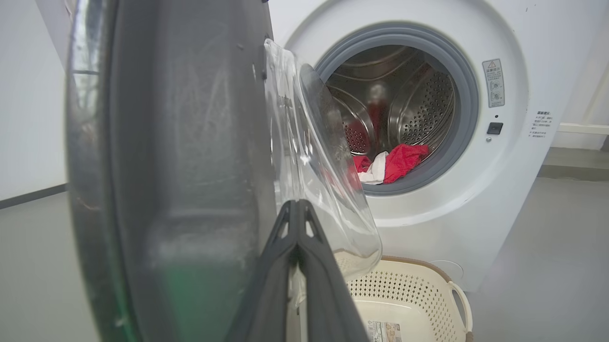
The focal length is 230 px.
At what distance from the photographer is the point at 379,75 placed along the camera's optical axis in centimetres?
73.0

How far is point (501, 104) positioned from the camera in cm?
39.7

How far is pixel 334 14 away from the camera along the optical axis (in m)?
0.39

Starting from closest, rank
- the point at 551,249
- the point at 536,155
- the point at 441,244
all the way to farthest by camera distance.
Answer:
the point at 536,155 < the point at 441,244 < the point at 551,249

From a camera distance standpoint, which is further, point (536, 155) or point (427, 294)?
point (427, 294)

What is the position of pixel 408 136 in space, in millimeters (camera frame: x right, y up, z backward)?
(359, 164, -798)

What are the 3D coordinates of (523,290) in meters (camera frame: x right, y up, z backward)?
(0.624, -0.304, -0.632)

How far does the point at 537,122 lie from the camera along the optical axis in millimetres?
380

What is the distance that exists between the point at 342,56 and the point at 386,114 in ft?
1.40

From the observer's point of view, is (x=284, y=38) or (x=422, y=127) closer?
(x=284, y=38)

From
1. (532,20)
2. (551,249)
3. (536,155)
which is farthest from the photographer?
(551,249)

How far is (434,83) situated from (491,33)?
37.8 centimetres

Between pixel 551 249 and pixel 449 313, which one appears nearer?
pixel 449 313

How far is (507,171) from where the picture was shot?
43.2 centimetres

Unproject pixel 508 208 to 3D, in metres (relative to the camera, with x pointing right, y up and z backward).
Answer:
(0.423, -0.052, -0.468)

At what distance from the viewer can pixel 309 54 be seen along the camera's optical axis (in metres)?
0.43

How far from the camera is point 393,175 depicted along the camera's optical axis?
1.781 ft

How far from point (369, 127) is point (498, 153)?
439 mm

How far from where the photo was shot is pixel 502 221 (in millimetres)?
485

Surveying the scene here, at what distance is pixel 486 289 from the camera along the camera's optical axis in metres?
0.65

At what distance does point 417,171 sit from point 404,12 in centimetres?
30.5

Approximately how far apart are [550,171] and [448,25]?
4.061 feet

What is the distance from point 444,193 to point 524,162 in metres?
0.15
